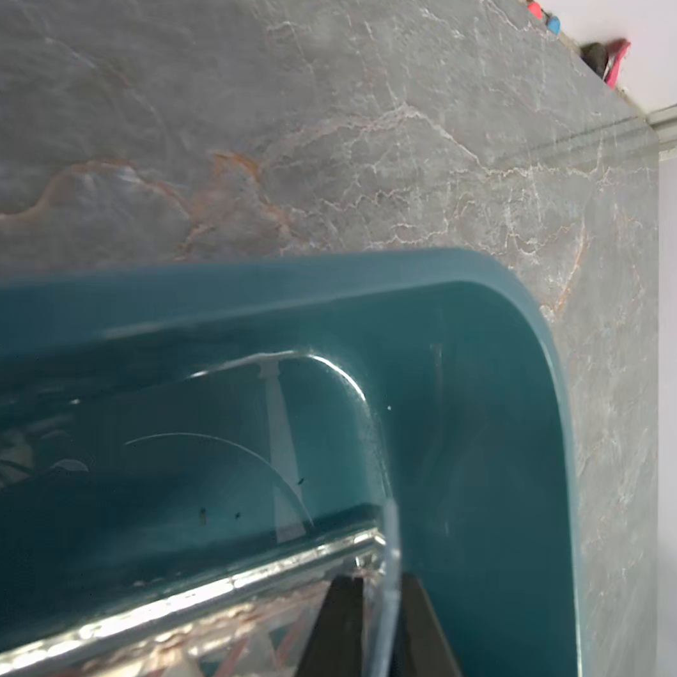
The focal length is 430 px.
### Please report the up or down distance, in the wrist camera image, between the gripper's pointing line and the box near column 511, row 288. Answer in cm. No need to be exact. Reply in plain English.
About 6cm up.

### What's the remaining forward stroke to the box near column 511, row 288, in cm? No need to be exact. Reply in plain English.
Roughly 2cm.

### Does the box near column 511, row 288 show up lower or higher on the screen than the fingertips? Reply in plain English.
The box near column 511, row 288 is higher in the camera image.

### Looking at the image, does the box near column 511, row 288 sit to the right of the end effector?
Yes

